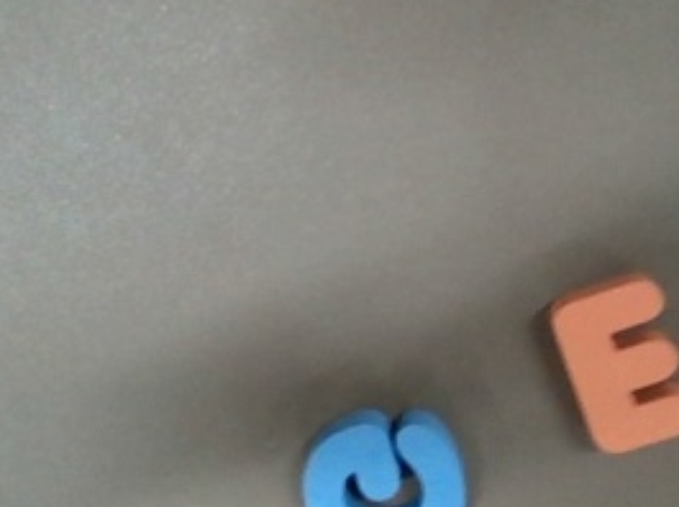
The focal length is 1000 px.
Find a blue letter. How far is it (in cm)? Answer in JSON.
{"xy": [390, 487], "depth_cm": 19.6}
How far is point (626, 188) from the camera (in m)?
0.189
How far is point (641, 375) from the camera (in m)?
0.187
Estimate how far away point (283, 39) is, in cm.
18.8
